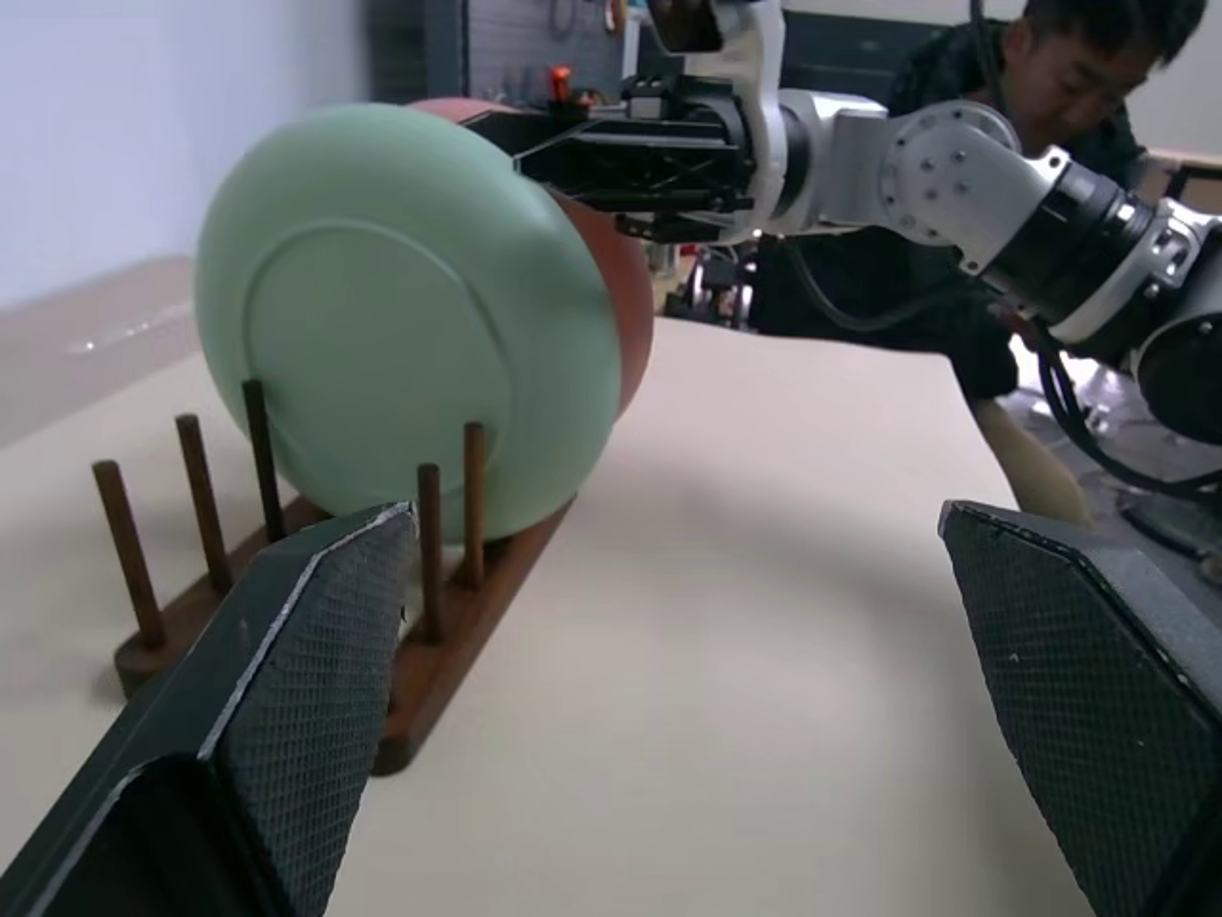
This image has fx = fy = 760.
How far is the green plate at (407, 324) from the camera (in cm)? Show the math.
Actual size ≈ 18.1 cm
Edge pixels: (257, 146), (558, 504)
Size in the image = √((558 - 257)² + (504 - 146)²) = 468 px
Depth = focal length × actual size / size in the image = 760 × 18.1 / 468 = 29.4 cm
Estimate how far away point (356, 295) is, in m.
0.28
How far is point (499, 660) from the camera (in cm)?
31.2
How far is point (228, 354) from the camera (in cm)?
31.6
